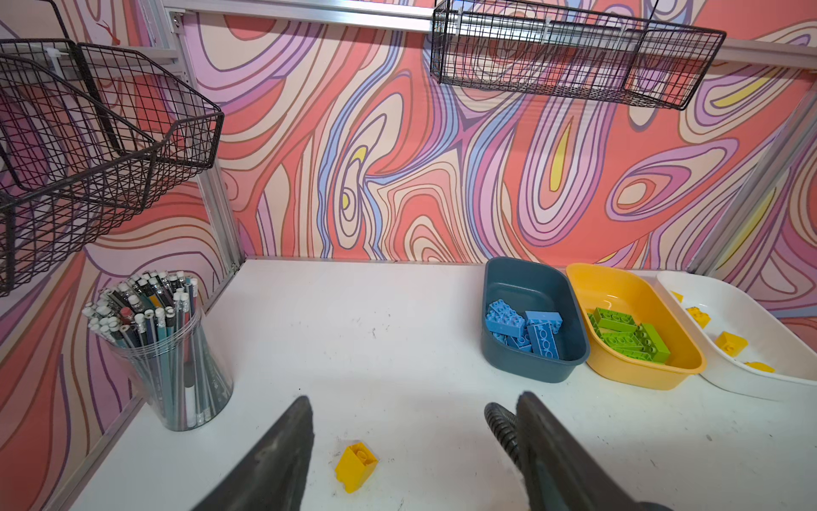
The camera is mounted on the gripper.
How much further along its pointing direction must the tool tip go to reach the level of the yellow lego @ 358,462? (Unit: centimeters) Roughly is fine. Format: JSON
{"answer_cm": 13}
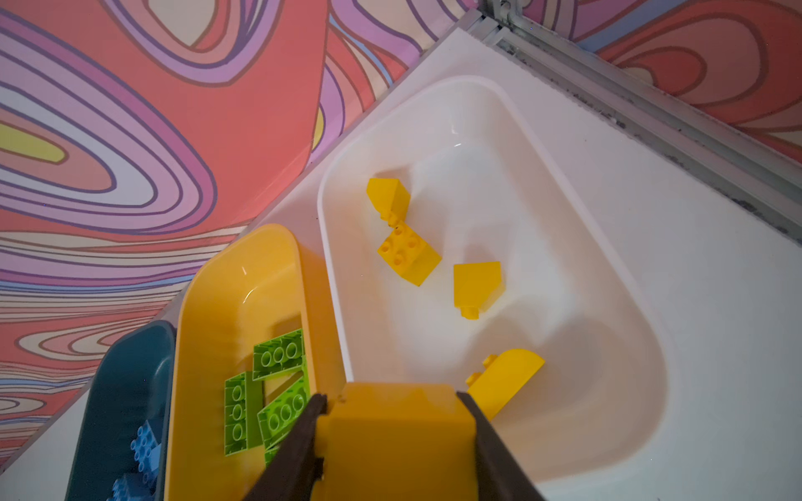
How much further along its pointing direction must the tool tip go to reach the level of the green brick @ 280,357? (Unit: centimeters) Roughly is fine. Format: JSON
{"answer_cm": 14}
